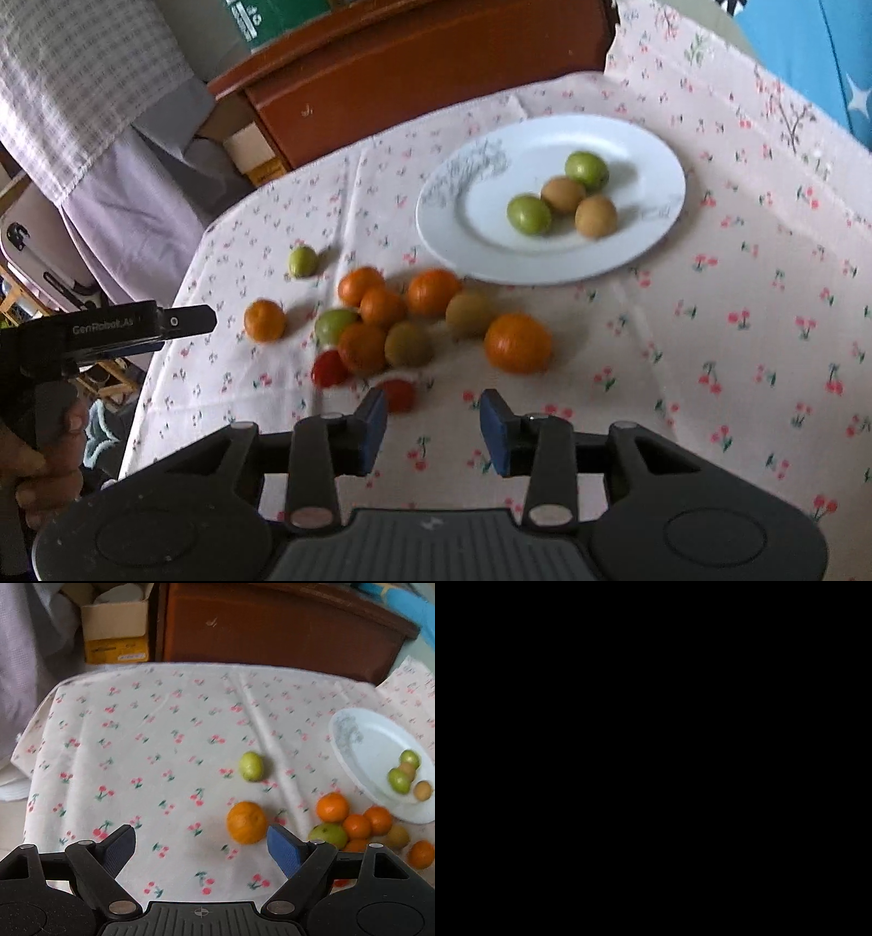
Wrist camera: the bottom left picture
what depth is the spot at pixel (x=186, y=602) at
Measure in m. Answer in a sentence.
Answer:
The range from the camera to the spot at pixel (x=186, y=602) is 0.323 m.
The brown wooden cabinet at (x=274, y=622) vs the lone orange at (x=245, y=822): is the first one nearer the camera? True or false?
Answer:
False.
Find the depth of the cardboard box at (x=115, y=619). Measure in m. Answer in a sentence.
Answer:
The distance between the camera and the cardboard box at (x=115, y=619) comes out to 0.426 m.
